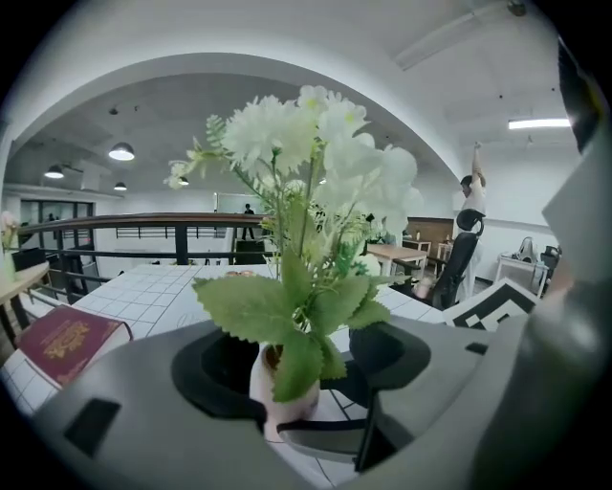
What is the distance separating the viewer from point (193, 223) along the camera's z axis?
0.66 metres

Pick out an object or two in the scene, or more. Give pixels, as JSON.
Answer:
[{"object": "lowest leaves", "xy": [278, 307]}, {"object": "vase", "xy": [282, 414]}]

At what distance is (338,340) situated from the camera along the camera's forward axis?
24.1 centimetres

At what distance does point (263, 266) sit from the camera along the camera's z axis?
650mm

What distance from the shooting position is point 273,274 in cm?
56.4

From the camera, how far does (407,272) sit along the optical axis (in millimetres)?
1007

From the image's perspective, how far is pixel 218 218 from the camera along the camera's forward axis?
700mm

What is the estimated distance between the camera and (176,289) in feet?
1.11

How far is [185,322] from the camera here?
0.23m
